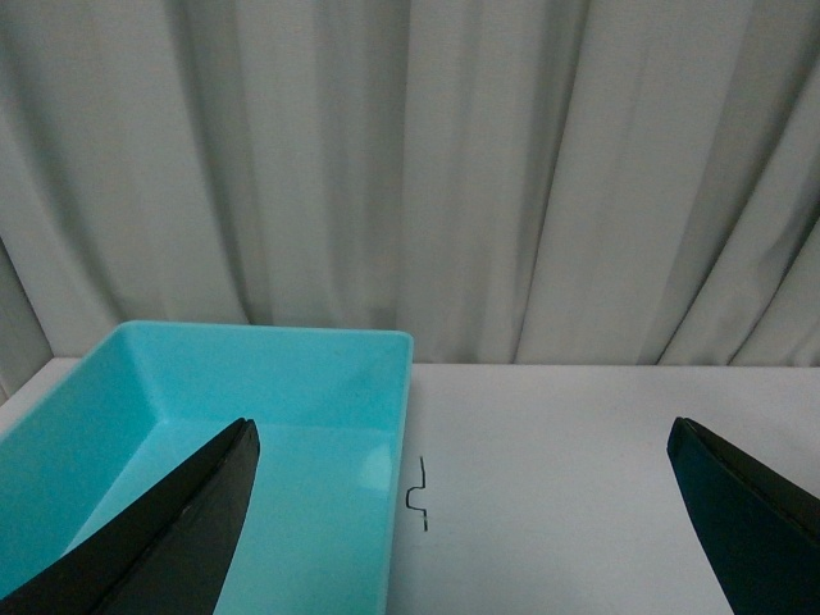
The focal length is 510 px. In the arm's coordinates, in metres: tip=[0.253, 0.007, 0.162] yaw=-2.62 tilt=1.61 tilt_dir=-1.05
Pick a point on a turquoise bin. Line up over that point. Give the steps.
Turquoise bin: at (347, 385)
Going straight down, the gripper lands: below the picture
Error right in the picture ≈ -0.057 m
Error up in the picture ≈ 0.278 m
Picture right, in the arm's axes = (cos(yaw), sin(yaw)) = (cos(-2.62), sin(-2.62)) = (-0.867, -0.498)
Picture up, in the arm's axes = (-sin(yaw), cos(yaw)) = (0.498, -0.867)
Move = error right * picture right + error up * picture up = -0.057 * (-0.867, -0.498) + 0.278 * (0.498, -0.867) = (0.188, -0.213) m
Goal = tip + move = (0.253, 0.007) + (0.188, -0.213) = (0.441, -0.206) m
Length of the move = sqrt(0.188^2 + (-0.213)^2) = 0.284 m
Already lined up (within 0.02 m)? 0.284 >= 0.02, so no
